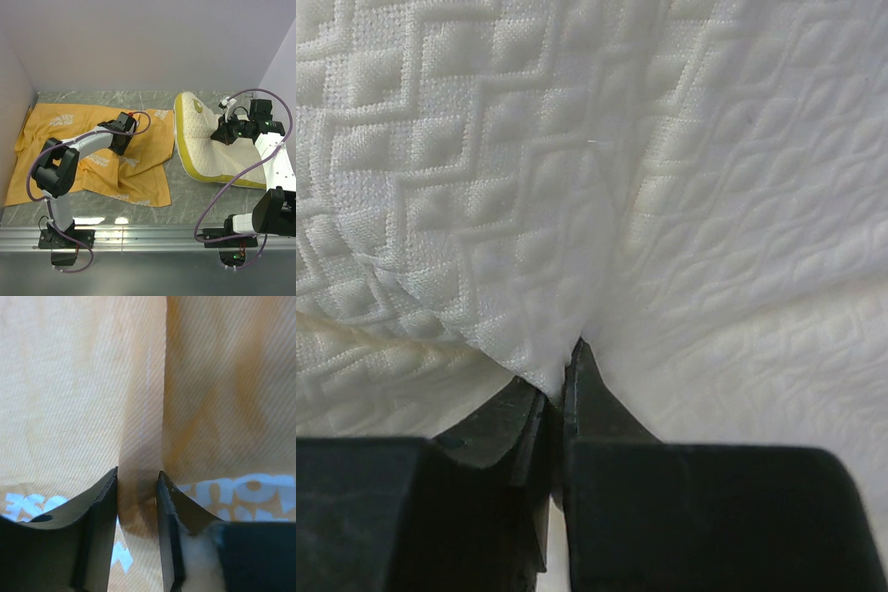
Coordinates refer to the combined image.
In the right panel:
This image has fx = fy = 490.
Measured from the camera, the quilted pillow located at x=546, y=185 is 10.6 cm away.
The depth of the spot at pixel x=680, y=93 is 12.1 cm.
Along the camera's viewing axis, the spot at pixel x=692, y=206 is 13.8 cm out.
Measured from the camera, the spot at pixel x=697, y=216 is 14.1 cm away.
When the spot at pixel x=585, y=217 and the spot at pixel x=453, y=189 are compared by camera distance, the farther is the spot at pixel x=585, y=217.
